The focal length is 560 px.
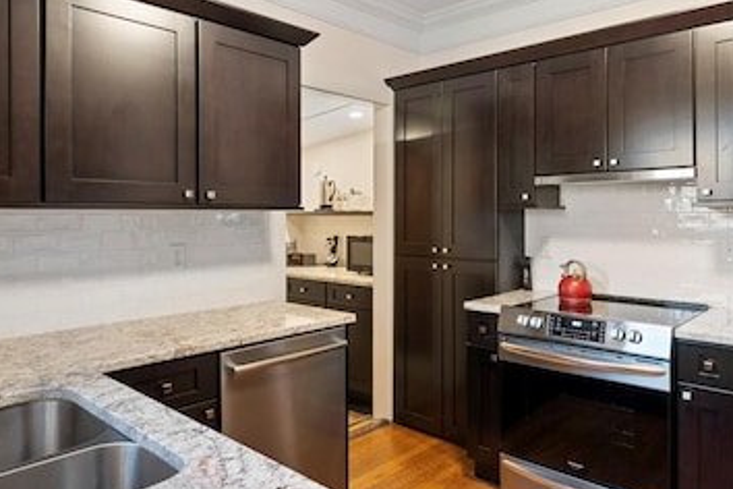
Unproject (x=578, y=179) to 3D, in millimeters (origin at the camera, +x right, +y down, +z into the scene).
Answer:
(1082, -333, 2762)

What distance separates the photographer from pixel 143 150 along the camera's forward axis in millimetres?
2317

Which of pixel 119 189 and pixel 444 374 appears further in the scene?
pixel 444 374

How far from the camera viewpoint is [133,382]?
6.51 feet

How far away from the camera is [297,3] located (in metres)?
3.17

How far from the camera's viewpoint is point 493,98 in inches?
123

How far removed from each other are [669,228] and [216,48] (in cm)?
238

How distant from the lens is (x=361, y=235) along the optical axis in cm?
505

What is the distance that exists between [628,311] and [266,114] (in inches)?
77.4

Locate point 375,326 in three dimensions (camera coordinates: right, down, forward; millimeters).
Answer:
(81, 547, 3843)

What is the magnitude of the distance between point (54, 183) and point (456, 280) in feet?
6.93

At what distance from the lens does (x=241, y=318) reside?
105 inches

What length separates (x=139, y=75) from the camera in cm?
229

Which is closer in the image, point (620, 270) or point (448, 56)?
point (620, 270)

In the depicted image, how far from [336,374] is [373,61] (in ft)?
6.72

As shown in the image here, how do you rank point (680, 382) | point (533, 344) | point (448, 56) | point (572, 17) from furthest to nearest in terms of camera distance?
point (448, 56) > point (572, 17) > point (533, 344) > point (680, 382)

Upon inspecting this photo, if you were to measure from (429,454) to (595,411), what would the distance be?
1185 millimetres

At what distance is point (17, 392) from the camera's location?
5.47 ft

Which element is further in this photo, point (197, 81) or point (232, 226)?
point (232, 226)

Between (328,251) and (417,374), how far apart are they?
6.92 feet

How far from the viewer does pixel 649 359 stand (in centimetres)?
223

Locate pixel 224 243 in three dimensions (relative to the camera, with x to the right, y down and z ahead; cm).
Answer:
(-71, -1, 295)

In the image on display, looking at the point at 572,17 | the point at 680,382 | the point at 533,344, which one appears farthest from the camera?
the point at 572,17
